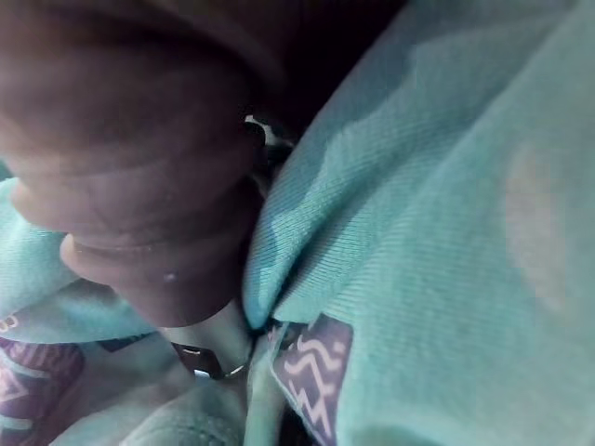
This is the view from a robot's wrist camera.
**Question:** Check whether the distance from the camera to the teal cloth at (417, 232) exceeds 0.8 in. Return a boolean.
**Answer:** true

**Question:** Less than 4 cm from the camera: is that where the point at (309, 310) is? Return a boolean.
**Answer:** false

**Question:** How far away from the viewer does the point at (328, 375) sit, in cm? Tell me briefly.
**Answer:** The estimated depth of the point at (328, 375) from the camera is 5.5 cm.

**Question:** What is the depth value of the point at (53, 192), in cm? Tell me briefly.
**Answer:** The distance from the camera to the point at (53, 192) is 4.6 cm.

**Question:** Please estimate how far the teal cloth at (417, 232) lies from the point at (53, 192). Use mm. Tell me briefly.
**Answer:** From the teal cloth at (417, 232) to the point at (53, 192) it is 59 mm.

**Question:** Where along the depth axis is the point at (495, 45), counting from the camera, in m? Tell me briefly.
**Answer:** From where the picture was taken, the point at (495, 45) is about 0.039 m away.

